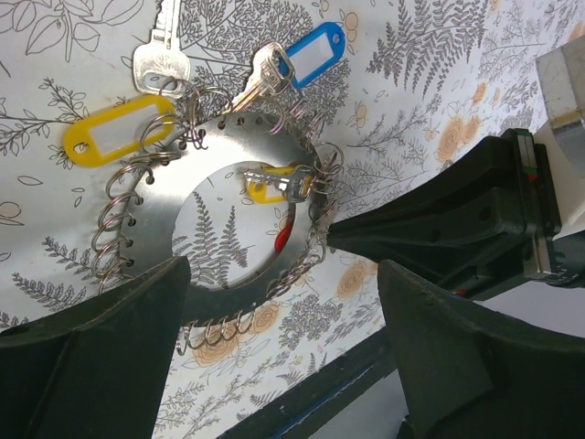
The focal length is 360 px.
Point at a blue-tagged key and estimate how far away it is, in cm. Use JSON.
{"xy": [320, 49], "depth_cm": 20.6}
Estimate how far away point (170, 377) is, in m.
0.24
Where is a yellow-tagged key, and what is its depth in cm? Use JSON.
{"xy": [102, 137], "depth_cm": 15.2}
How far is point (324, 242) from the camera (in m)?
0.29
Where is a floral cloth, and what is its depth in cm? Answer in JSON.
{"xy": [433, 77], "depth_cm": 29.4}
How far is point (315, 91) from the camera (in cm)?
21.9
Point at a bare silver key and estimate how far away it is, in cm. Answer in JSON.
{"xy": [267, 78], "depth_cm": 19.3}
